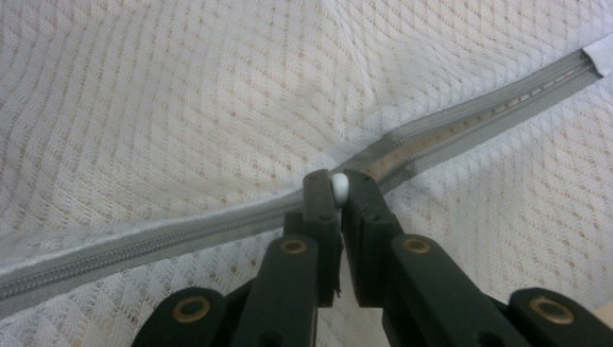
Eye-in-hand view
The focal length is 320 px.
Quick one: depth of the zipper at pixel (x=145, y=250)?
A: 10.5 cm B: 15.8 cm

A

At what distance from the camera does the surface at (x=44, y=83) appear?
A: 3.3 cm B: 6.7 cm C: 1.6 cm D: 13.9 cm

D

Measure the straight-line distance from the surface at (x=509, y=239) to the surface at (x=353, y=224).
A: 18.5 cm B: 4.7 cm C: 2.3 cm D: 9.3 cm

D

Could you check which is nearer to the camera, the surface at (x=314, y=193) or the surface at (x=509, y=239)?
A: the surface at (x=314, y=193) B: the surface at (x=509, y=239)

A

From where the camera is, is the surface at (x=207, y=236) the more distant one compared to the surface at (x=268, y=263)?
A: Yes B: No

A

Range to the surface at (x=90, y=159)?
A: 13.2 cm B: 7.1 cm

A

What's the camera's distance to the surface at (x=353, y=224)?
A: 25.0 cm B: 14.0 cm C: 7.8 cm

C

